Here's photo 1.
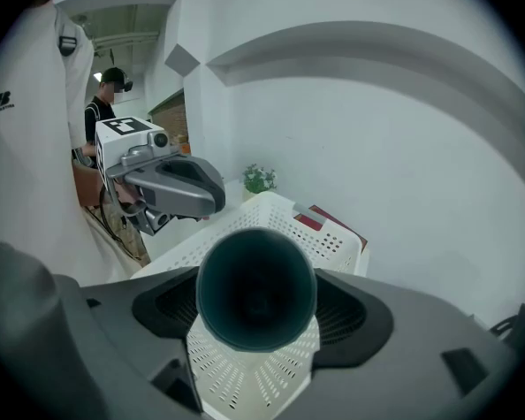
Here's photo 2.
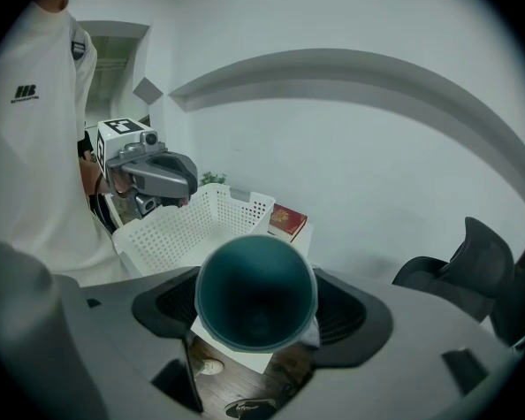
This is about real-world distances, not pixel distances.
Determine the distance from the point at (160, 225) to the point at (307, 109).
about 0.736 metres

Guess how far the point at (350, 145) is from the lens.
about 0.498 metres

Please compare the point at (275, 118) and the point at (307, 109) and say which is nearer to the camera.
the point at (307, 109)

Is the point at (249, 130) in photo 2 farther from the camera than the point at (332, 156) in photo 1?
yes

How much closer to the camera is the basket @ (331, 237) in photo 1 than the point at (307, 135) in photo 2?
0.288 metres

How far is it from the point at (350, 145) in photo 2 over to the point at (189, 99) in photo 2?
about 1.190 metres

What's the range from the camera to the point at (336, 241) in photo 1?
about 0.274 metres

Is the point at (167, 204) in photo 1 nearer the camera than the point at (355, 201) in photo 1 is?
yes

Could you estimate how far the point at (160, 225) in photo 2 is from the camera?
about 0.309 metres

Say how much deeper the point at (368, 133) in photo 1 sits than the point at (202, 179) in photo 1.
about 0.260 metres

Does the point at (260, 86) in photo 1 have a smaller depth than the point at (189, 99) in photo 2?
yes

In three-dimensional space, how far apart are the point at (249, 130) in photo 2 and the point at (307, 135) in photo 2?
about 0.340 metres

